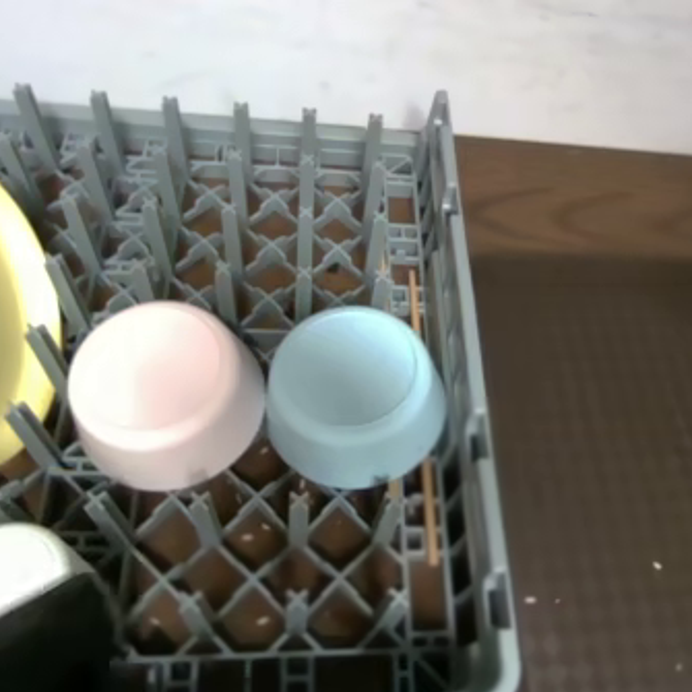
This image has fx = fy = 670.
From this vantage point, how far off is the white cup? Roughly is fine.
Answer: 0.30 metres
what's the forward distance to the chopsticks from the fingertips along the gripper's pointing direction
Roughly is fine.
Answer: 0.29 metres
In the left-right direction, how far is the white cup from the fingers? Roughly is fine.
Answer: 0.18 metres left
